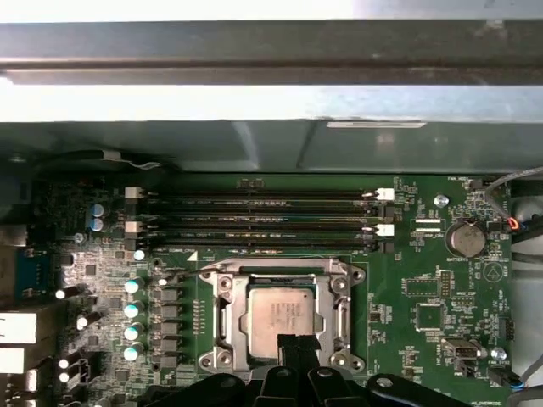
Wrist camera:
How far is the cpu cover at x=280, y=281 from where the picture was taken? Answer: 20.6 cm
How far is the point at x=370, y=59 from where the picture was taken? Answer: 6.1 cm
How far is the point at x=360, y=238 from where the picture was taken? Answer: 20.6 cm
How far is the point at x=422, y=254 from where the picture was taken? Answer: 20.8 cm
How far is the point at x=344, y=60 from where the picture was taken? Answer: 6.1 cm
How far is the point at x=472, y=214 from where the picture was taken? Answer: 20.8 cm
